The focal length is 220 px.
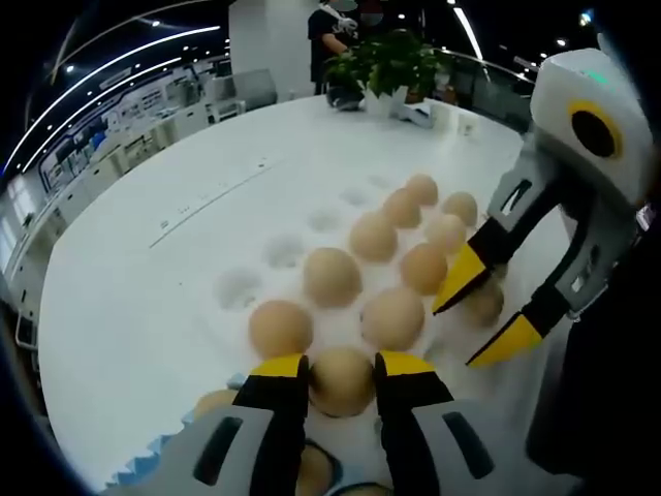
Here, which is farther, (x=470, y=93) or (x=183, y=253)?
(x=470, y=93)

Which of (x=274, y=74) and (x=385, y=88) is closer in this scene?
(x=385, y=88)

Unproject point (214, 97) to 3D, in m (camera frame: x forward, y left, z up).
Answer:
(1.862, 1.501, 1.877)

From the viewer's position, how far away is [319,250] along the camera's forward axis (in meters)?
0.159

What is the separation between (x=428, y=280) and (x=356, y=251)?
6.1 centimetres

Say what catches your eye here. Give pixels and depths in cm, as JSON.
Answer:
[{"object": "potted plant", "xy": [387, 67], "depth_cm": 44.8}, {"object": "round white table", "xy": [170, 191], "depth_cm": 33.4}, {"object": "white egg tray", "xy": [279, 251], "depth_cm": 18.8}]

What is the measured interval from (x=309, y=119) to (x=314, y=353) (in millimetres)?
681

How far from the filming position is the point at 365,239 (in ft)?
0.580

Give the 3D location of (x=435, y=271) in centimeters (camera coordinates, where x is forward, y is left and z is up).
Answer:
(15.5, -7.5, -1.5)

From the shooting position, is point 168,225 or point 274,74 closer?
point 168,225

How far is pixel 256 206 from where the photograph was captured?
0.933 ft

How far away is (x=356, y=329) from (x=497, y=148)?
79.8 cm

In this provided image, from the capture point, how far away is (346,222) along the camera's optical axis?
212 mm

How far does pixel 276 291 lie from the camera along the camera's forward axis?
0.159 m

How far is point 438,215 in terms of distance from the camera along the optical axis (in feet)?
0.709

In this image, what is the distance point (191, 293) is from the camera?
188 millimetres

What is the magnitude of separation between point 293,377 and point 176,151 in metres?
0.774

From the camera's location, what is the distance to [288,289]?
15.9cm
